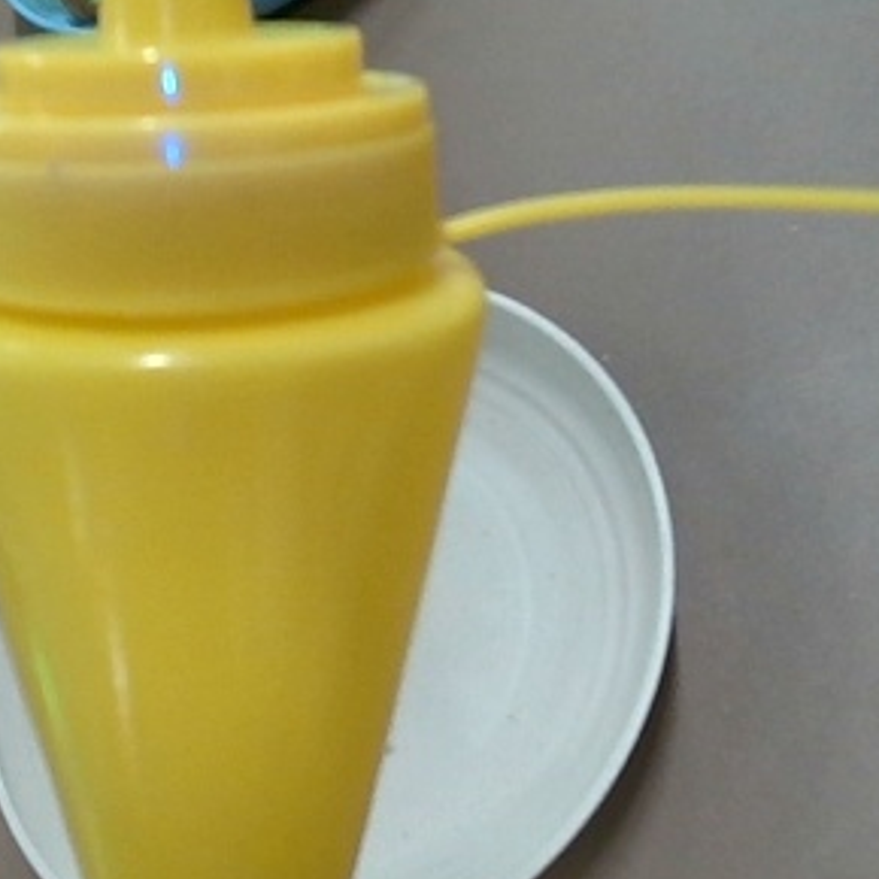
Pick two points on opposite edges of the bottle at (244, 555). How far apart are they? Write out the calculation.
Physical size ≈ 3.9 cm
Opposite edges: (4, 627), (443, 497)
Size in the image = sqrt((443 - 4)^2 + (627 - 497)^2) = 458 px
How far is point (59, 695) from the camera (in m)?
0.096
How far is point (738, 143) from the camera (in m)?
0.341
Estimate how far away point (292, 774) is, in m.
0.096
